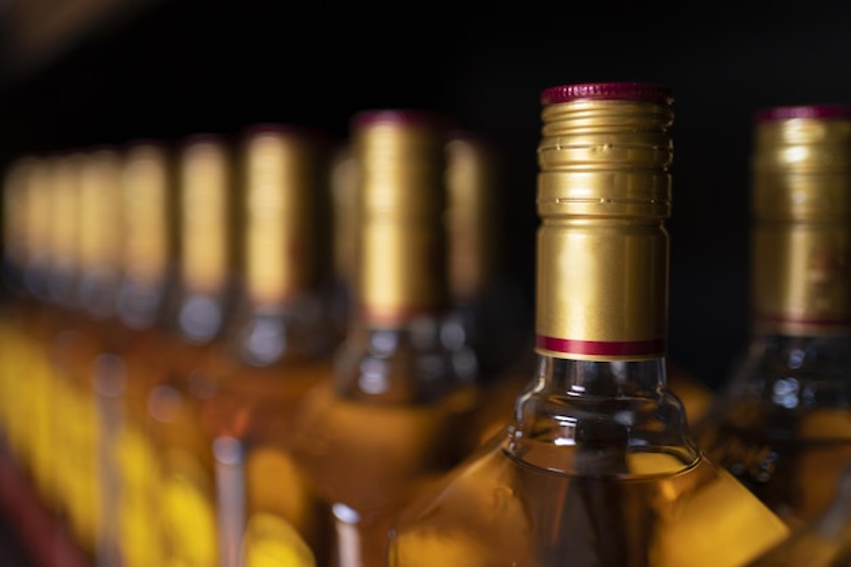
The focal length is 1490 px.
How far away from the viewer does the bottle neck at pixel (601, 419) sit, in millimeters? It's roughly 344 mm from the lens.
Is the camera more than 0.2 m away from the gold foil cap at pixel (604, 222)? yes
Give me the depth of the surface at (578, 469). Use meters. That's 0.340 m.
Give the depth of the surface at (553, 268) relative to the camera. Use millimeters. Close to 328 mm.
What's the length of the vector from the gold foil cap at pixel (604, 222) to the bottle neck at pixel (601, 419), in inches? I'd say 2.0 in.
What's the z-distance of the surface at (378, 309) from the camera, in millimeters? Depth: 415 mm.
